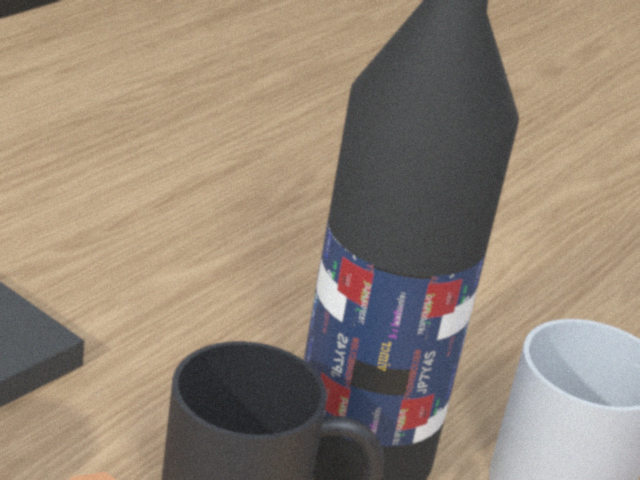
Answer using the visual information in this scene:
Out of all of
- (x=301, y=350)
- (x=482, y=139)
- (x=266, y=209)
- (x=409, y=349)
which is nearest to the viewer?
(x=482, y=139)

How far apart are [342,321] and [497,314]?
26.2cm

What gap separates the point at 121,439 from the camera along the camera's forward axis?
2.531 ft

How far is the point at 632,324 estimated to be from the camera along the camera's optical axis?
0.96m

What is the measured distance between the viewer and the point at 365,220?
673 mm

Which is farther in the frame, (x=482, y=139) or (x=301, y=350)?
(x=301, y=350)

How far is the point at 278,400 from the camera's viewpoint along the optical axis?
710 millimetres

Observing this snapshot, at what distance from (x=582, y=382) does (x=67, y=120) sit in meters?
0.51

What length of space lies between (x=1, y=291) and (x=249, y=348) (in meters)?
0.22

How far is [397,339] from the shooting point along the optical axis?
0.70 m

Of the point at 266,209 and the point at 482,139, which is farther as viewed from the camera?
the point at 266,209

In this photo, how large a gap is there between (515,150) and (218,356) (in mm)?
548

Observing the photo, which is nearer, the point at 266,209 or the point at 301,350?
the point at 301,350

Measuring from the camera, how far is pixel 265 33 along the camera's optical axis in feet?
4.32

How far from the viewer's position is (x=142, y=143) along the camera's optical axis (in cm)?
108.3

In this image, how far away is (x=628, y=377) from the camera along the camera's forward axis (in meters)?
0.78

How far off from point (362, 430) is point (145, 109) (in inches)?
21.05

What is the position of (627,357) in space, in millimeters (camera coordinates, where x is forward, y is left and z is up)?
(777, -181, -69)

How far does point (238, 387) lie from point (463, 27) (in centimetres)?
22.7

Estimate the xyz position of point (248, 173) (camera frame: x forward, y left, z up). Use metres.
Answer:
(1.066, 0.058, 0.054)

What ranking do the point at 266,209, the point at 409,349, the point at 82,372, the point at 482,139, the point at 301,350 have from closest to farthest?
1. the point at 482,139
2. the point at 409,349
3. the point at 82,372
4. the point at 301,350
5. the point at 266,209

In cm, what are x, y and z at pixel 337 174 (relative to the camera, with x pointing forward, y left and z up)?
(69.1, -0.9, 3.4)

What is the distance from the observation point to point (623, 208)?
1109 mm
